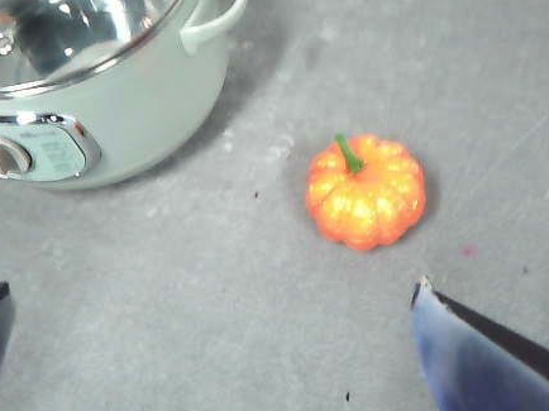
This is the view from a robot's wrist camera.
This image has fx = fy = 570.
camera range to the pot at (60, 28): 54.6 cm
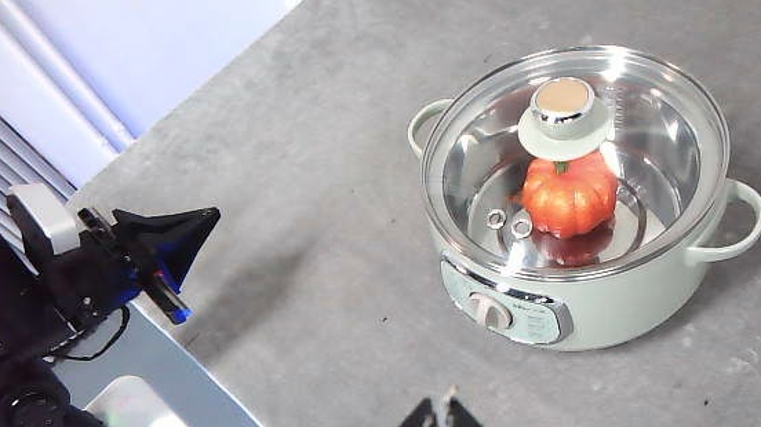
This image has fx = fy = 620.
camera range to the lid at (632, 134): 54.3 cm
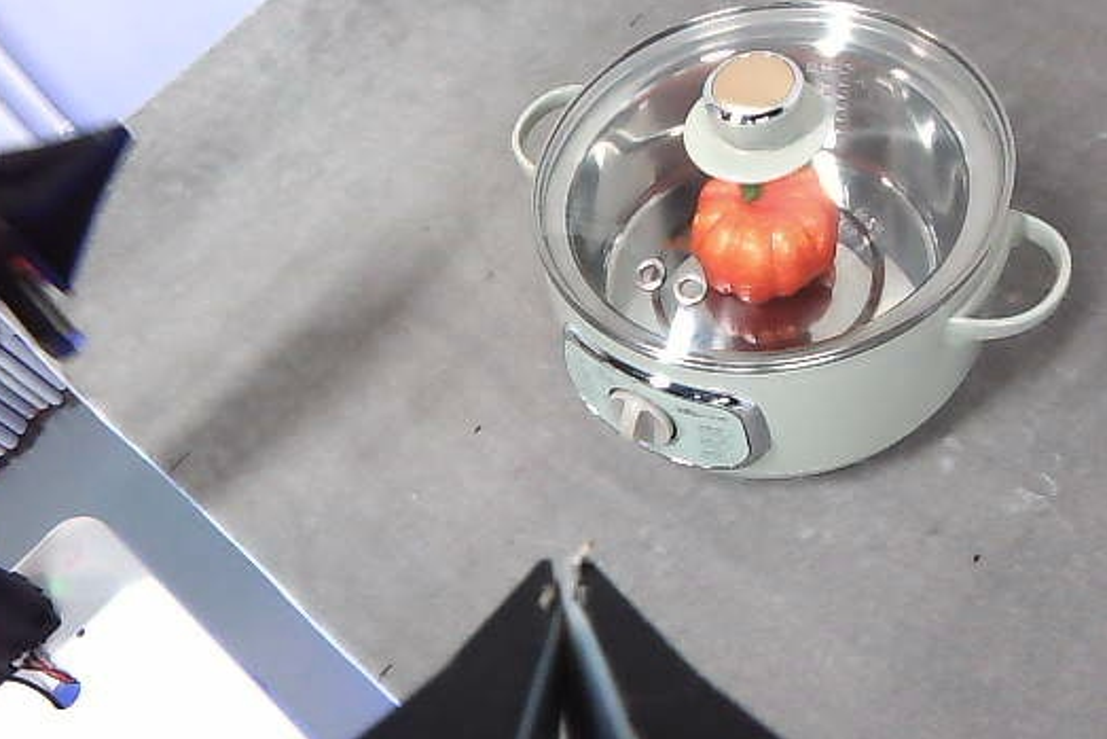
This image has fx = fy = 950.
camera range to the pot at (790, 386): 43.8 cm
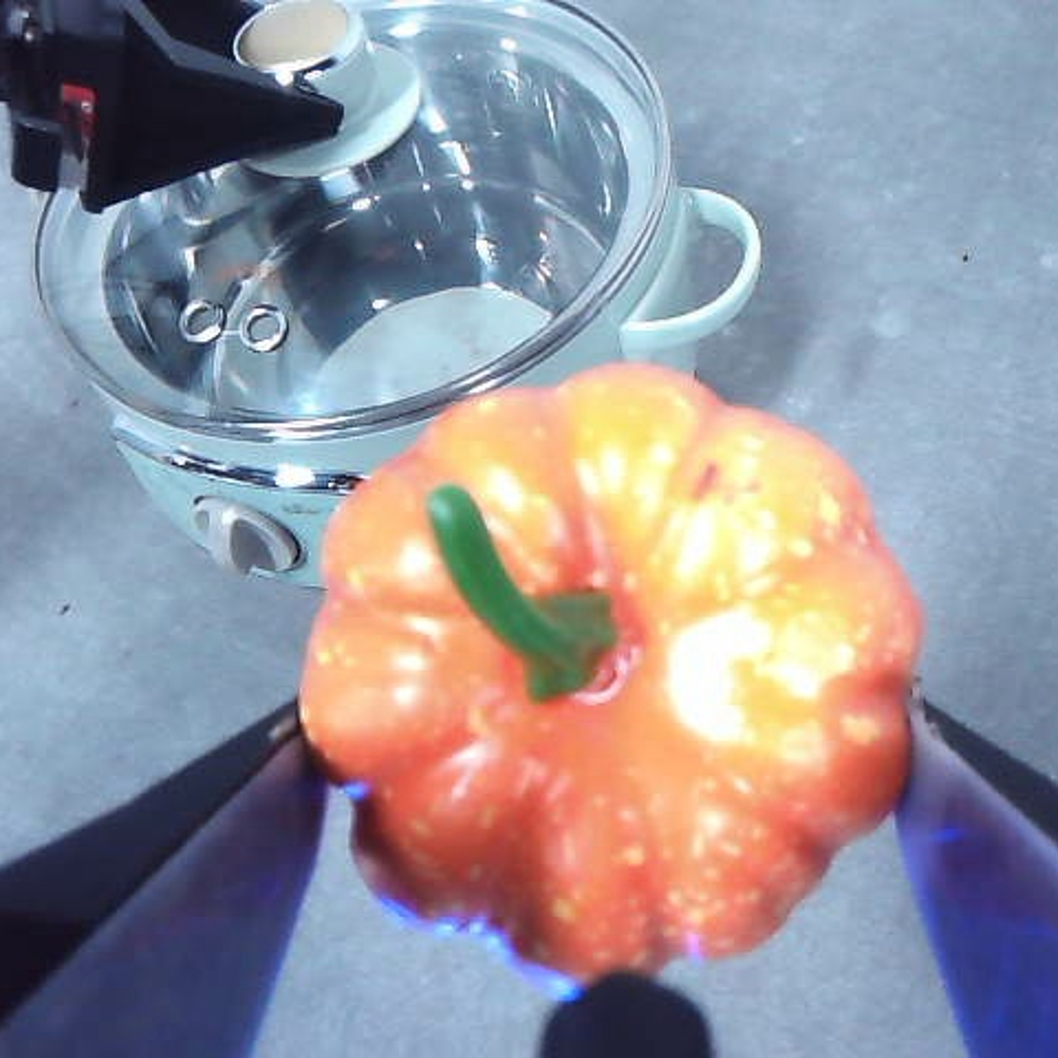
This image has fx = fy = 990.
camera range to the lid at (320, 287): 48.6 cm
